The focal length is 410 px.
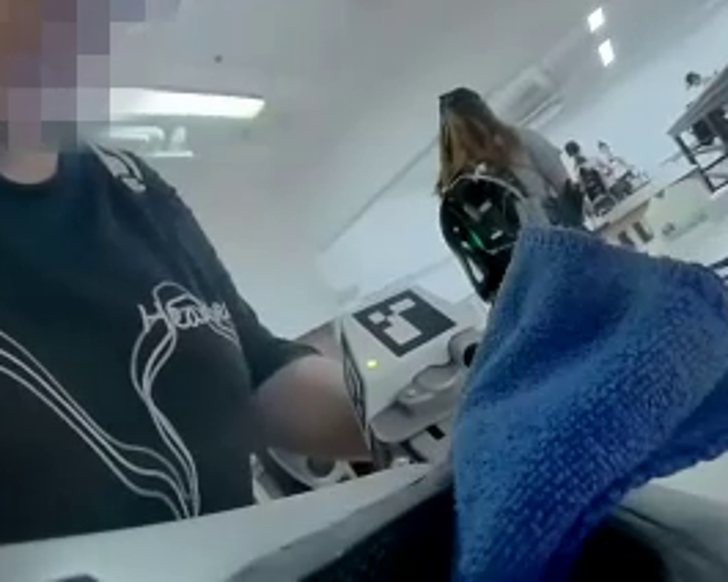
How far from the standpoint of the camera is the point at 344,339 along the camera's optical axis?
27.8cm

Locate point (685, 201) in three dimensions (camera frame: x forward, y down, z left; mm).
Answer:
(653, -182, -636)

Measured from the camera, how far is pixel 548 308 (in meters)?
0.090

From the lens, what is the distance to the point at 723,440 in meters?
0.062

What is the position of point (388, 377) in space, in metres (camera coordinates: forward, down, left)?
(0.245, 0.051, -0.013)

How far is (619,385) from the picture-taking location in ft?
0.230

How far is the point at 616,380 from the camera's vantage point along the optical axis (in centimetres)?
7.1

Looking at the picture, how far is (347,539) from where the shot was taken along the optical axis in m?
0.077

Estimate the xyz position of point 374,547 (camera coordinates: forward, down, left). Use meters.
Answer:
(0.077, 0.051, 0.000)

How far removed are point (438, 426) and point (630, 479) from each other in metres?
0.172

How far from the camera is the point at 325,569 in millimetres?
69

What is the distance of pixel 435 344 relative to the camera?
0.849 feet

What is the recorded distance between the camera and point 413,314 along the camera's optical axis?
0.284 metres

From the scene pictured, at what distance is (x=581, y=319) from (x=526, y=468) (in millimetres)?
36
